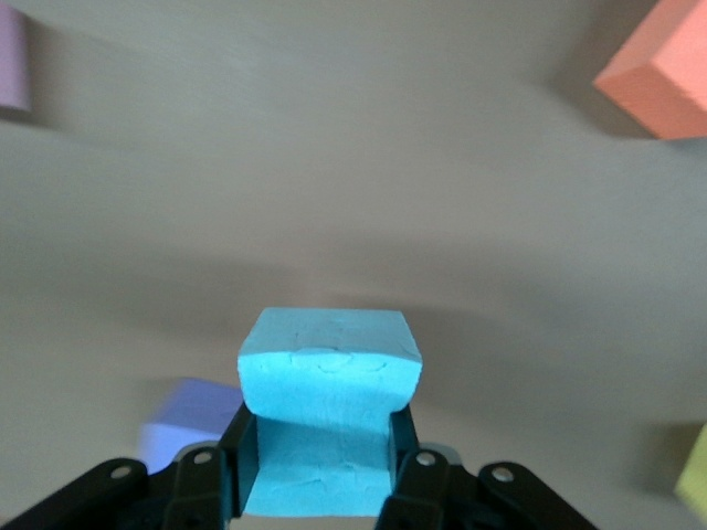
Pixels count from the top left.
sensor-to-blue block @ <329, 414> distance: 14.1 centimeters.
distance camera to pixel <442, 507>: 9.2 centimeters.
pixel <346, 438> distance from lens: 14.3 centimeters.
